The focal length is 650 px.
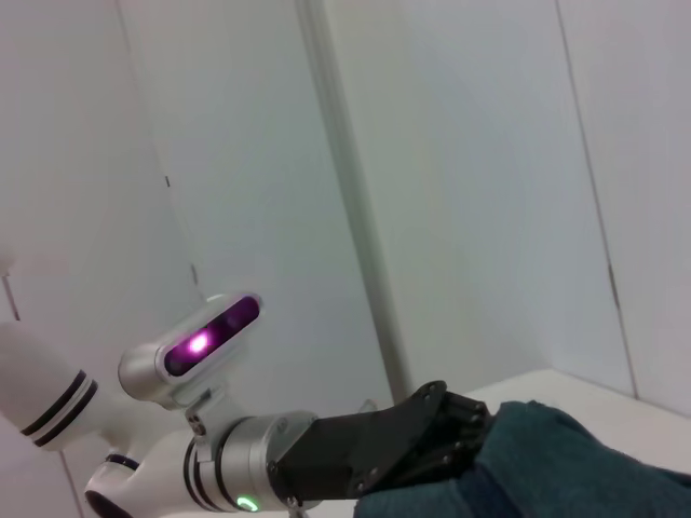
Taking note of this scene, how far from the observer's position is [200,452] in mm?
383

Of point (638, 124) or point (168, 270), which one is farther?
point (168, 270)

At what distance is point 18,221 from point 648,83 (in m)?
1.186

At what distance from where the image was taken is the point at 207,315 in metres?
0.392

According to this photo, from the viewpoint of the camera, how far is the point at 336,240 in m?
1.412

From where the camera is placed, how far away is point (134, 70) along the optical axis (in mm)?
1332

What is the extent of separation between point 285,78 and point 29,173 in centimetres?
54.6

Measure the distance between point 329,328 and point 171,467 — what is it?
3.409 feet

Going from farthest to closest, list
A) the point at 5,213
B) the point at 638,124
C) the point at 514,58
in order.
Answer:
the point at 5,213, the point at 514,58, the point at 638,124

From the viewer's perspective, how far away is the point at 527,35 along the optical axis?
73.4 centimetres

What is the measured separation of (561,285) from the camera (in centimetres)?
81.2

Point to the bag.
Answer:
[561, 464]

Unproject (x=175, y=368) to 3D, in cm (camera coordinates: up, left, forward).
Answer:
(-6.0, 10.0, 37.0)

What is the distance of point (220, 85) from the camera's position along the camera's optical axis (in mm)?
1345

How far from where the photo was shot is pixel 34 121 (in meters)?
1.311

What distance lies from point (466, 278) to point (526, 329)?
15.6 cm

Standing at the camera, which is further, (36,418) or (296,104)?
(296,104)

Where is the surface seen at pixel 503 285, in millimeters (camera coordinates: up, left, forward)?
(-35, -219, 951)
